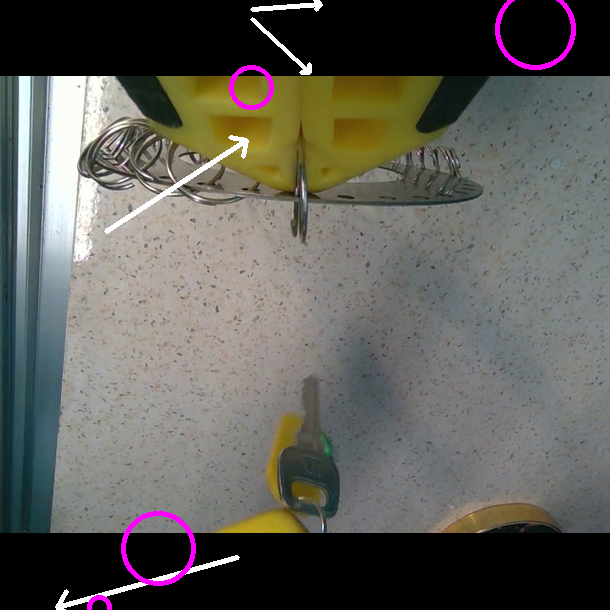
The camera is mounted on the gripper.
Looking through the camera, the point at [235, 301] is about 26.2 cm away.
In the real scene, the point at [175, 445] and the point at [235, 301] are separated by 15.1 cm, point to point.
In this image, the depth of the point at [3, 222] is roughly 22.6 cm.
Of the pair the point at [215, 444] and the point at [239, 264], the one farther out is the point at [215, 444].
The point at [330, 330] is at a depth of 28.2 cm.
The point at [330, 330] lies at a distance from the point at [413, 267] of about 7.6 cm.
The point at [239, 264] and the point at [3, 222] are 14.6 cm apart.
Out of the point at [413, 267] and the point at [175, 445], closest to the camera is the point at [413, 267].
